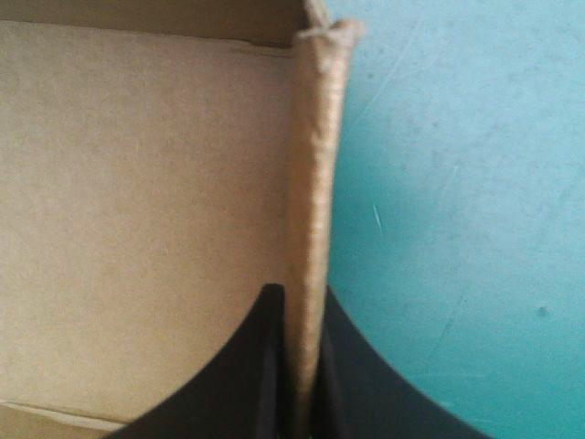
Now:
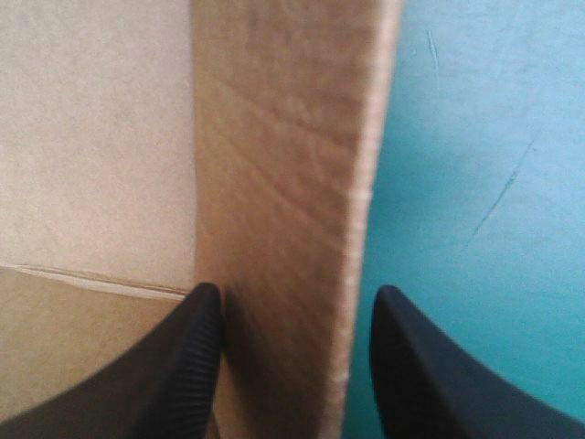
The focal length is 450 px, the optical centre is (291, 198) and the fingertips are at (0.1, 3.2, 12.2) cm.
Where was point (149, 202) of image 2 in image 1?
[129, 347]
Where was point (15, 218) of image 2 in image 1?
[4, 358]
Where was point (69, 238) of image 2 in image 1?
[54, 377]
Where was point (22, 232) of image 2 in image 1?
[10, 371]
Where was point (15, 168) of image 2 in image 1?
[8, 315]
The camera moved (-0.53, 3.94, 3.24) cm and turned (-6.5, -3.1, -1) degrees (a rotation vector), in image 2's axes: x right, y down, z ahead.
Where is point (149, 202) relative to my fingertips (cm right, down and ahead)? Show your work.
Same point in image 1: (129, 347)
Lens distortion: small
Without the rotation = (129, 347) rotated by (6.5, 3.1, 1) degrees = (158, 288)
Shift in y = 288 - 202 = 86 px
Pixels from centre = 288 - 198 = 90 px
Depth = (focal length * move down - pixels from centre * move ahead) / shift = (450 * 3.94 - 90 * 3.24) / 86 = (1773 - 291.6) / 86 = 1481.4 / 86 = 17.2 cm
Right of the camera = (x - centre x) * depth / focal length = (149 - 291) * 17.2 / 450 = -5.4 cm
Down from the camera = (y - centre y) * depth / focal length = (202 - 198) * 17.2 / 450 = 0.2 cm
Offset = (right, down, depth) - fingertips = (-5.4, 0.2, 17.2) - (0.1, 3.2, 12.2) = (-5.5, -3.0, 5.0) cm
Is that point where the fingertips would close? no
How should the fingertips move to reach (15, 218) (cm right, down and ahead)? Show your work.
Same point in image 1: (4, 358)
Lens distortion: small
Without the rotation = (4, 358) rotated by (6.5, 3.1, 1) degrees = (43, 294)
Shift in y = 294 - 218 = 76 px
Pixels from centre = 294 - 198 = 96 px
Depth = (focal length * move down - pixels from centre * move ahead) / shift = (450 * 3.94 - 96 * 3.24) / 76 = (1773 - 311.04) / 76 = 1461.96 / 76 = 19.2 cm
Right of the camera: about -11.6 cm
Down from the camera: about 0.8 cm
Offset = (right, down, depth) - fingertips = (-11.6, 0.8, 19.2) - (0.1, 3.2, 12.2) = (-11.7, -2.4, 7.0) cm
Is that point where the fingertips would close? no
